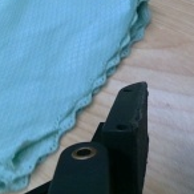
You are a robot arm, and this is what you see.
> How far does the camera sit from the surface at (124, 47) in cm? No need to be exact.
Approx. 16 cm
> Estimate the camera's range to the cloth located at (11, 64). Give it in cm. No need to be exact.
Approx. 18 cm
> In this photo, does the surface at (137, 52) lie less than 10 cm from the point the shot was taken from? Reply YES or NO.
NO
> please estimate depth for the surface at (3, 104)
Give it in cm. No need to be exact.
Approx. 17 cm
> Check whether the surface at (157, 12) lies at a greater depth than the surface at (169, 93). Reply YES or NO.
YES
